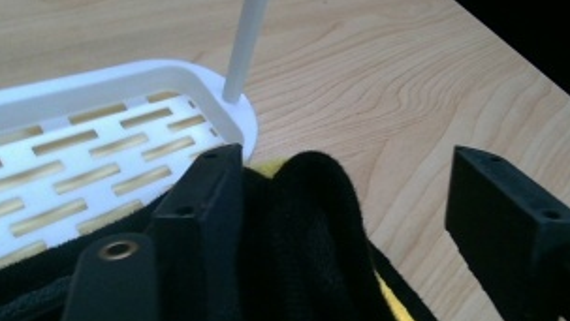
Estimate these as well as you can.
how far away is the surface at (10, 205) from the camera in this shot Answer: 13.3 cm from the camera.
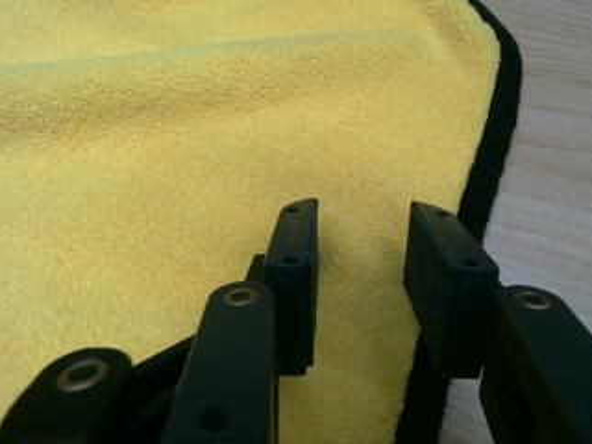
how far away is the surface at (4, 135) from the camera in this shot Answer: 11.6 cm from the camera.
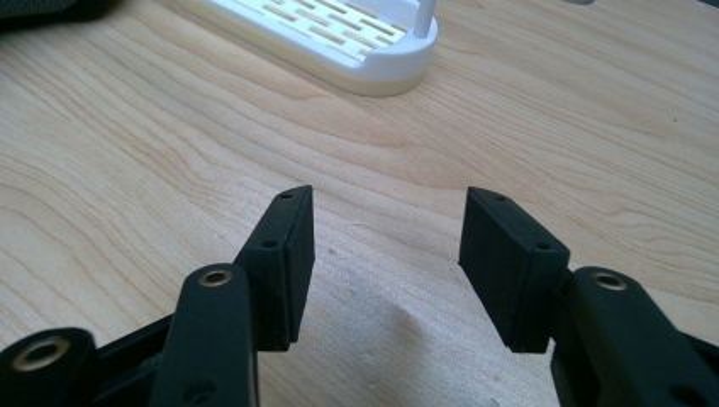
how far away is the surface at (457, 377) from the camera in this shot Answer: 11.6 cm from the camera.
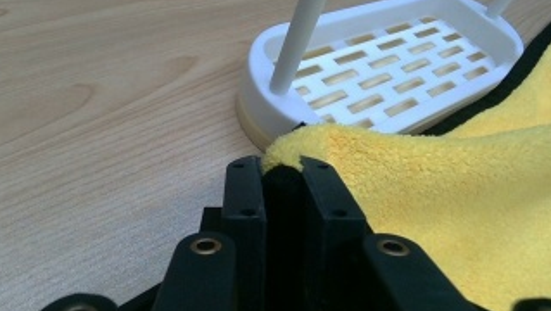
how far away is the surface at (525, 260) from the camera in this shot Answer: 14.2 cm from the camera.
